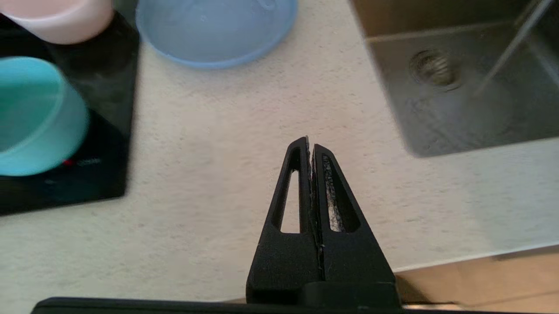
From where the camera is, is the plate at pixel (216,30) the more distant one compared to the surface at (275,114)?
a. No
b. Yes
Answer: b
